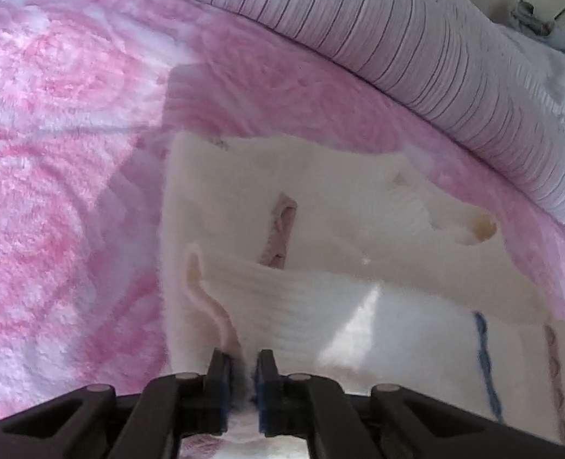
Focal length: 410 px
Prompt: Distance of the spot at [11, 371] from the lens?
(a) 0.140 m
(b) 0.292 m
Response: a

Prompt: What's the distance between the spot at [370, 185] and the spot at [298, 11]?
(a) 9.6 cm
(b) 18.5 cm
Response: b

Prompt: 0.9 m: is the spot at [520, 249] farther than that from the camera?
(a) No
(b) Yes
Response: a

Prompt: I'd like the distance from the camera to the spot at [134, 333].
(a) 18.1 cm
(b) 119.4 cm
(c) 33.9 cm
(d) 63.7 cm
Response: a

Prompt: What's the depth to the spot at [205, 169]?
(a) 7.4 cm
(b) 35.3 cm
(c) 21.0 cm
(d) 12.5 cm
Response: c

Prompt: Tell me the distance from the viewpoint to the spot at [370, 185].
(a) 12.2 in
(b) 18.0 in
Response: a

